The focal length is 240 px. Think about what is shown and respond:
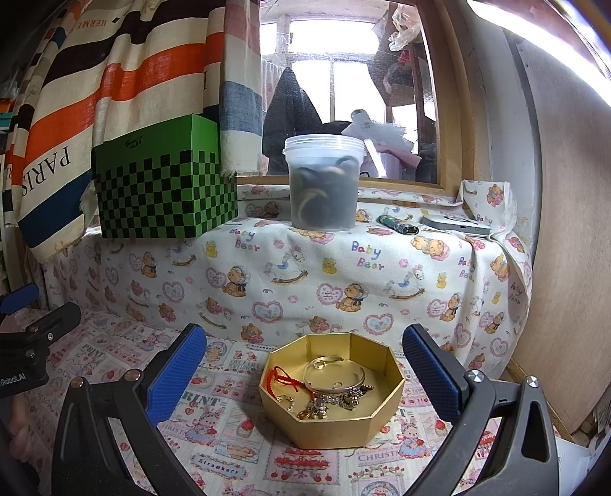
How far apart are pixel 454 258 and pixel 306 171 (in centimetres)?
19.2

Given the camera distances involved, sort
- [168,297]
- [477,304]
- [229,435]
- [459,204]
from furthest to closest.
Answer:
1. [459,204]
2. [168,297]
3. [477,304]
4. [229,435]

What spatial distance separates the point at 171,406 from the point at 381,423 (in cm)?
15.7

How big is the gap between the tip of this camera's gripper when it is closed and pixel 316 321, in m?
0.143

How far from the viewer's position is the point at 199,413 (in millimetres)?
165

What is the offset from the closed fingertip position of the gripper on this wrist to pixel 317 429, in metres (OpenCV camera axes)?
(0.007, 0.082, 0.001)

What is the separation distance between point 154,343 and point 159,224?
158mm

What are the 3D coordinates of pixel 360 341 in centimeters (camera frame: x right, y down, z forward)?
(5.8, 9.0, 23.4)

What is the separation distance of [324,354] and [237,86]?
33.3 centimetres

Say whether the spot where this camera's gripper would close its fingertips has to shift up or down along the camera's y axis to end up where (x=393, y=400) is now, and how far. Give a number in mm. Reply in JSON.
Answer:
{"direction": "down", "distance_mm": 77}

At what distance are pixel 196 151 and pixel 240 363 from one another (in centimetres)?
23.6

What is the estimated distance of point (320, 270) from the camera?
249 millimetres

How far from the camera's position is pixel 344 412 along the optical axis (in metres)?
0.173

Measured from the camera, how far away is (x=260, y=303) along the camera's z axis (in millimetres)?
263

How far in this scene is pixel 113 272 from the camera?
0.276 metres

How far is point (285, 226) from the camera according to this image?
26.4 centimetres

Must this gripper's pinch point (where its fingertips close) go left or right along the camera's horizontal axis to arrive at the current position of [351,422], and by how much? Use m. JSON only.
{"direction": "right", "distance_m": 0.030}

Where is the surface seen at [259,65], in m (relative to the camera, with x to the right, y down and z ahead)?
(-0.066, -0.270, 0.244)

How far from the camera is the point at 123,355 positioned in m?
0.212

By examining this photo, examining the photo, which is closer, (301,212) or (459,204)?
(301,212)

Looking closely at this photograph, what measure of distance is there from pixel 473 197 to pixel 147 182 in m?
0.445

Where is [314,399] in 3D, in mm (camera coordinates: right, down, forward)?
(8, 129, 185)

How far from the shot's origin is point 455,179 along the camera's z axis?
34.6 cm

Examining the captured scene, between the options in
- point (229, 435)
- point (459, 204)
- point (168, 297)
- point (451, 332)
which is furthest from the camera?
point (459, 204)

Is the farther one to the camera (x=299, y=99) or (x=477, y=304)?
(x=299, y=99)

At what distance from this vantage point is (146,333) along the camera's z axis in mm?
266
